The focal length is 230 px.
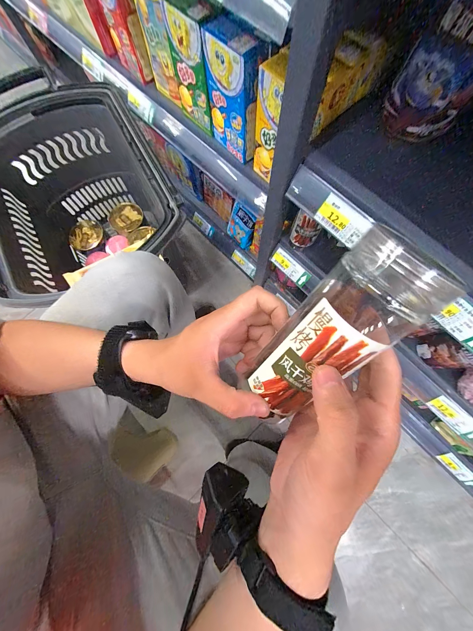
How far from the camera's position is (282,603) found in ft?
0.48

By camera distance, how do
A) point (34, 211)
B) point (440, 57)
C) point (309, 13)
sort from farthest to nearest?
point (34, 211) > point (440, 57) > point (309, 13)

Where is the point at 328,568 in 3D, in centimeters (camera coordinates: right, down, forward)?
(5.5, 15.1, 14.0)

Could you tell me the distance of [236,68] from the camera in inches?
12.34

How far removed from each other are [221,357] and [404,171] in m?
0.38

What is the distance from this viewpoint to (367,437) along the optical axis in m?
0.15

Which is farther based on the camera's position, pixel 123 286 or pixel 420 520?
pixel 420 520

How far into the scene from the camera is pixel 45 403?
1.057ft

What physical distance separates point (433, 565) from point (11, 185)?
4.905 ft

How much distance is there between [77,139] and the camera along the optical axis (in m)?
0.60

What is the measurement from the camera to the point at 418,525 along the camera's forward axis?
63.8 centimetres

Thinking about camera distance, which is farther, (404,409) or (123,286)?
(404,409)

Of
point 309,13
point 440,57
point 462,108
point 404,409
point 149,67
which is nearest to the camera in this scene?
point 309,13

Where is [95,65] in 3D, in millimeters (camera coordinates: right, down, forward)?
(-349, -620, 581)

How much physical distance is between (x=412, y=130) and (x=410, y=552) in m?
0.95

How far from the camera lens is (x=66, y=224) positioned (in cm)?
76.2

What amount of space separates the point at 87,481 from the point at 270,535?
0.30m

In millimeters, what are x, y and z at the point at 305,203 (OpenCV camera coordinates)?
(105, -170, 356)

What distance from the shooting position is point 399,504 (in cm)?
64.8

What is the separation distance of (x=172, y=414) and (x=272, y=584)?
634 millimetres

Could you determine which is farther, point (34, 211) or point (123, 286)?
point (34, 211)

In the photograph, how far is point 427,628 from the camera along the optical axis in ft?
1.90

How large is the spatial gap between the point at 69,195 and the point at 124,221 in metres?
0.19
